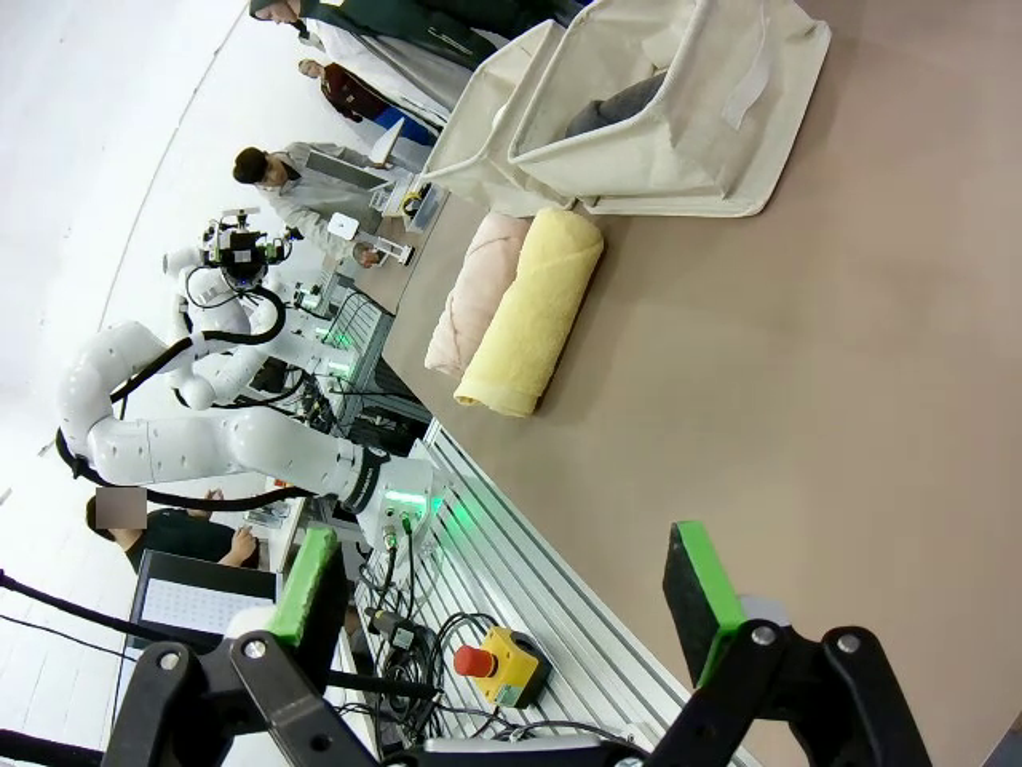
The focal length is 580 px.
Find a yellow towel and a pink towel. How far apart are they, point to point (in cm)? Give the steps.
Yellow towel: at (508, 371), depth ≈ 55.9 cm
Pink towel: at (491, 259), depth ≈ 69.6 cm
Difference across the image ≈ 14.4 cm
Depth difference = 69.6 − 55.9 = 13.7 cm
Straight-line distance = √(difference across the image² + depth difference²) = √(14.4² + 13.7²) = 19.9 cm
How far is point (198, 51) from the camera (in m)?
4.096
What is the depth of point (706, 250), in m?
0.455
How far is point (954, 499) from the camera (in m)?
0.230
